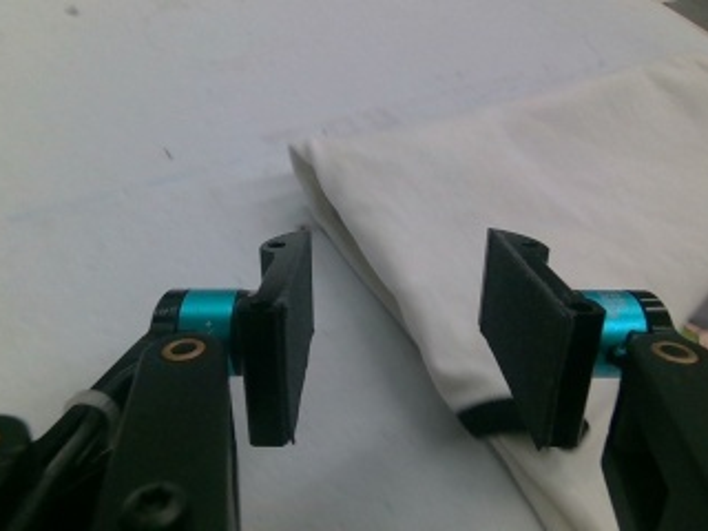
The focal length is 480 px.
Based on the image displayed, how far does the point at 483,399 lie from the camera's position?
5.23 inches

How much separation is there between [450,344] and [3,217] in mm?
138

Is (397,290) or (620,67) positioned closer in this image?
(397,290)

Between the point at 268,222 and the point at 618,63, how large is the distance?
0.318 m

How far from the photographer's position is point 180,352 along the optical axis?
0.231 ft

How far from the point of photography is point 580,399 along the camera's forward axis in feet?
0.259

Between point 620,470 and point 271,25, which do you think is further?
point 271,25

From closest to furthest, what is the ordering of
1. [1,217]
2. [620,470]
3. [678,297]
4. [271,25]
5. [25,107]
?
1. [620,470]
2. [1,217]
3. [25,107]
4. [678,297]
5. [271,25]

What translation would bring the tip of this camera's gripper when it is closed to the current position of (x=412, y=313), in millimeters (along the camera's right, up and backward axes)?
(8, -7, -37)

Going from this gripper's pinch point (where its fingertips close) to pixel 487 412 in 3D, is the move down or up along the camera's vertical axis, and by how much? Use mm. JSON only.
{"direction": "down", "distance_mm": 34}

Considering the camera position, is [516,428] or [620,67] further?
[620,67]

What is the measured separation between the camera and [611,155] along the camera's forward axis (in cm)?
25.4

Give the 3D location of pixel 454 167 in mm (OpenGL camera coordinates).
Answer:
(43, 42, -206)

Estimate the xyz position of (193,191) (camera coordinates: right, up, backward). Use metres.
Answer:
(-0.056, 0.026, -0.168)

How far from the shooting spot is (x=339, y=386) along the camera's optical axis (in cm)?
13.7

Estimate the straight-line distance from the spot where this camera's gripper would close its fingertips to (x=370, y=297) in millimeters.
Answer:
46

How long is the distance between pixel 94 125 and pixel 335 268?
4.10 inches

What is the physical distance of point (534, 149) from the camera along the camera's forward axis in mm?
235

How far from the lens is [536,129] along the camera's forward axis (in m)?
0.245

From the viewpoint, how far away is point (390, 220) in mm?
176

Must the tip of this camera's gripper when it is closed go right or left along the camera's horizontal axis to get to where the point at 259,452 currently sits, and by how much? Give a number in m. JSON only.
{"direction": "left", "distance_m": 0.034}

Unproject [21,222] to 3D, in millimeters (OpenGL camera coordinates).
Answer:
(-100, 13, -143)

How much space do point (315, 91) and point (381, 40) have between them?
7.5 cm

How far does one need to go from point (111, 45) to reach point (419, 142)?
0.139 meters

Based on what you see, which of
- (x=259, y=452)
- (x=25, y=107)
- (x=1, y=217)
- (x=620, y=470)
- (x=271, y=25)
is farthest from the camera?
(x=271, y=25)

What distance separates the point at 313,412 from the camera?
0.131 meters

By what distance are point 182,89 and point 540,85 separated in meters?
0.210
